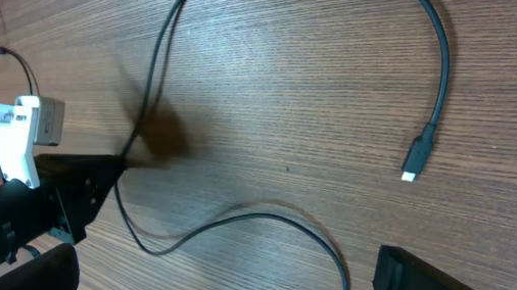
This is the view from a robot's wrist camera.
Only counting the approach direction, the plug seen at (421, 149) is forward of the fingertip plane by 118 millimetres.
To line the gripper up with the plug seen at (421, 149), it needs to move 120 millimetres right.
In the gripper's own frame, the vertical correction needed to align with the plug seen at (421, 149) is 22 millimetres down.
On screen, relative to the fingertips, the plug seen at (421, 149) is higher.
